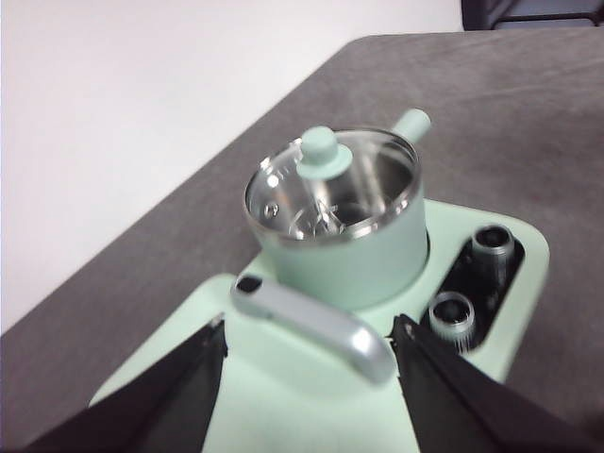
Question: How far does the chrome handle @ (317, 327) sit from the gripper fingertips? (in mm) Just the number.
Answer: 174

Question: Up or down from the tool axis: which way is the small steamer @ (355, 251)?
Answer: down

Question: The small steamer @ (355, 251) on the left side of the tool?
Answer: No.

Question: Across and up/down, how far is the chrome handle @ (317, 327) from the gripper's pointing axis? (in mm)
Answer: 5 to the right, 95 down

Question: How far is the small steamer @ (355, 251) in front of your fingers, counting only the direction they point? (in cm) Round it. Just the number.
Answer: 20

